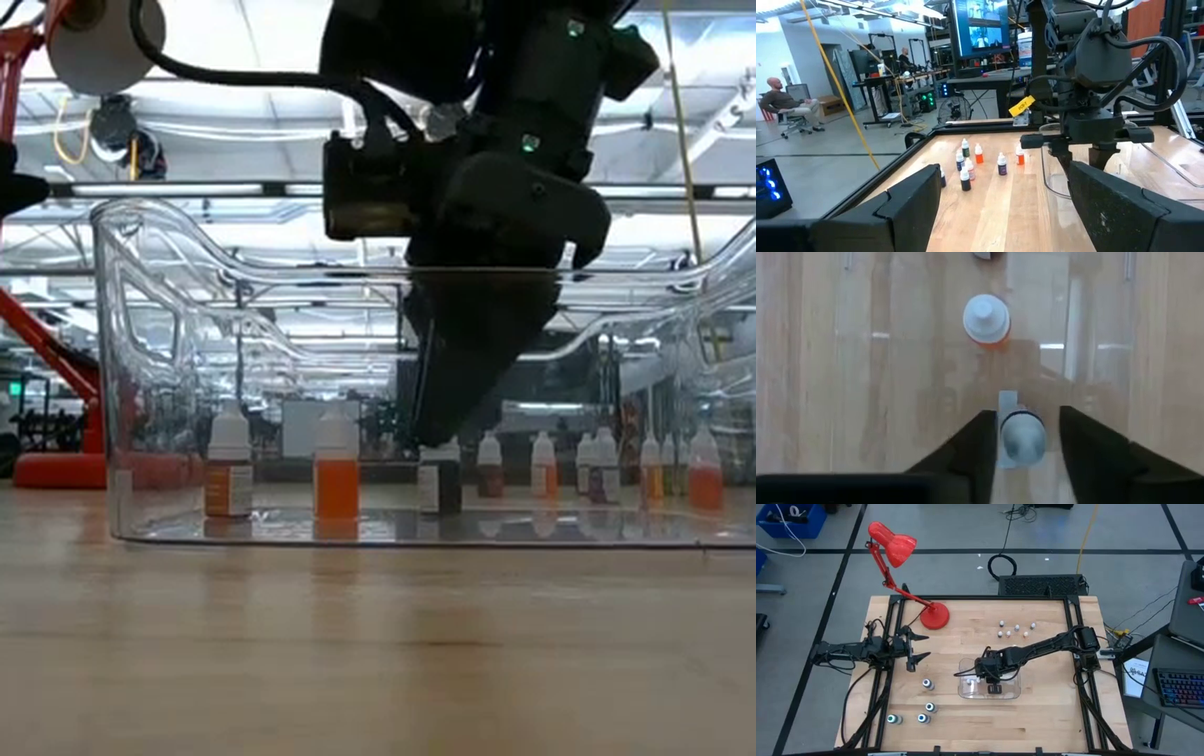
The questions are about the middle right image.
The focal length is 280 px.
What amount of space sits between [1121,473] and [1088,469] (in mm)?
18

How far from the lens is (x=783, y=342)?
0.489 feet

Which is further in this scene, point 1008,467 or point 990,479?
point 1008,467

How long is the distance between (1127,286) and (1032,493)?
0.113m

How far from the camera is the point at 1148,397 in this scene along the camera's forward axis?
13.1 centimetres

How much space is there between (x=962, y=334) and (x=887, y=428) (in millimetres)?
60

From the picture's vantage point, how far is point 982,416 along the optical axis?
0.093 m

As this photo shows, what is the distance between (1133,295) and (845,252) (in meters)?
0.146

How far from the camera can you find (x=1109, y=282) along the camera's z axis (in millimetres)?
131

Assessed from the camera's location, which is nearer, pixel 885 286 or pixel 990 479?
pixel 990 479

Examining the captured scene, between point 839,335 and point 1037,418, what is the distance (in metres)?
0.107

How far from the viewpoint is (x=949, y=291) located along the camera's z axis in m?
0.139

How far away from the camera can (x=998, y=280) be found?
0.137 meters

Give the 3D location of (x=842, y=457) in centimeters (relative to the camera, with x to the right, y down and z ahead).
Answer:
(-6.9, 4.0, 14.8)

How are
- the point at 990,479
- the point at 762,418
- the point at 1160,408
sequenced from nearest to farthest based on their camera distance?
the point at 990,479, the point at 1160,408, the point at 762,418

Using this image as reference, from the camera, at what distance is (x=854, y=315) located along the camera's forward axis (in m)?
0.145

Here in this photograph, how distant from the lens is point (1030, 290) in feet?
0.443

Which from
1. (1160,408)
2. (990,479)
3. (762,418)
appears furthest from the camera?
(762,418)

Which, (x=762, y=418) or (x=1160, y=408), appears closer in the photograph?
(x=1160, y=408)

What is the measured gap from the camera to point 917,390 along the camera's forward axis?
143 mm

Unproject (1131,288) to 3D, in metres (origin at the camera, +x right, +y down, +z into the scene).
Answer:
(0.075, -0.044, 0.130)

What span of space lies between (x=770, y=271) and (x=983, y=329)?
0.123 metres

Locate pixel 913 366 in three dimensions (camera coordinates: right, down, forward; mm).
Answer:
(-33, -6, 142)
